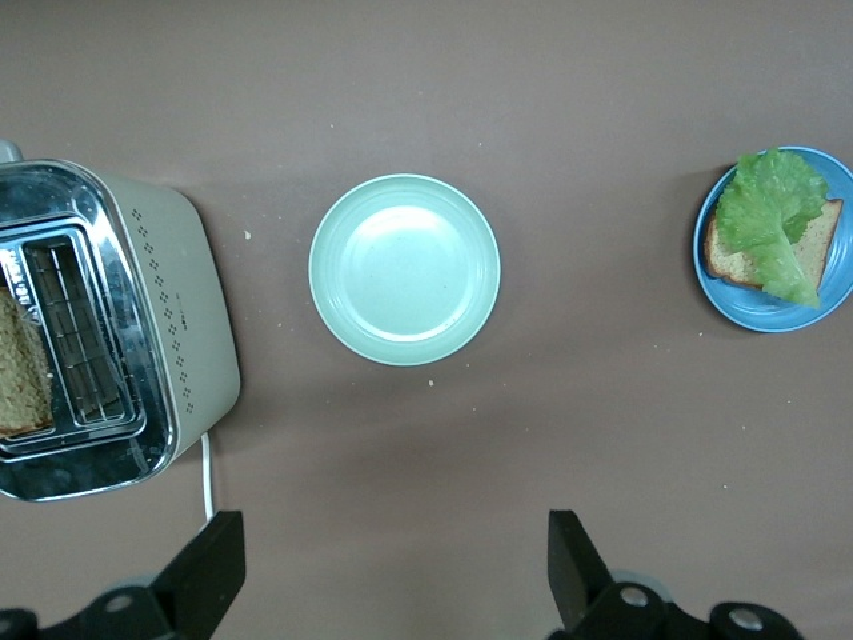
> To set a sponge in the same half of the image as the toaster, should the robot put it in the left or right half?
Left.
> If I flick the toaster sideways toward whichever left-or-right border of the image is farthest, does it go right or left?
Right.
